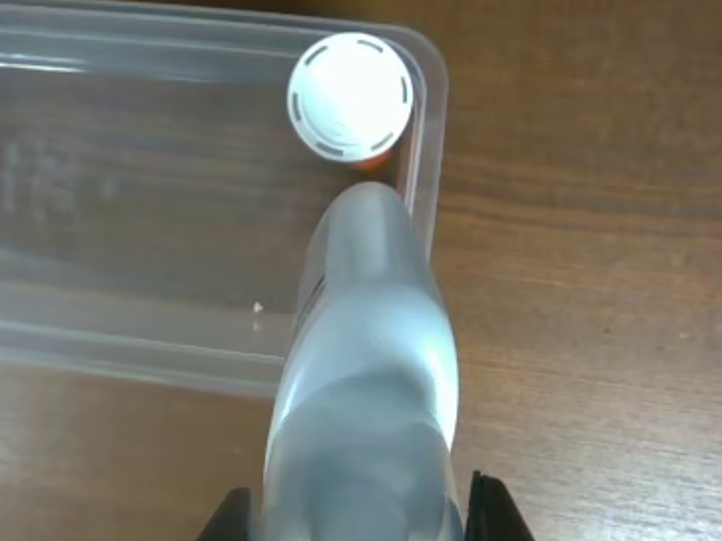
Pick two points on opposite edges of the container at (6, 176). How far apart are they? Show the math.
Real span ≈ 19.1 cm
Edges: (43, 363), (71, 1)
Span in the image = √((71 - 43)² + (363 - 1)²) = 363 px
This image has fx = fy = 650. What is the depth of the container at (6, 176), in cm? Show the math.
Depth = focal length · real span / span in the image = 650 · 19.1 / 363 = 34.2 cm
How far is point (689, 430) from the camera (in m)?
0.319
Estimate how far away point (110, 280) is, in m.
0.344
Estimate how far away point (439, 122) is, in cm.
31.2
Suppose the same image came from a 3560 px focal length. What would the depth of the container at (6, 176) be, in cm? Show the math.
Depth = focal length · real span / span in the image = 3560 · 19.1 / 363 = 187.3 cm
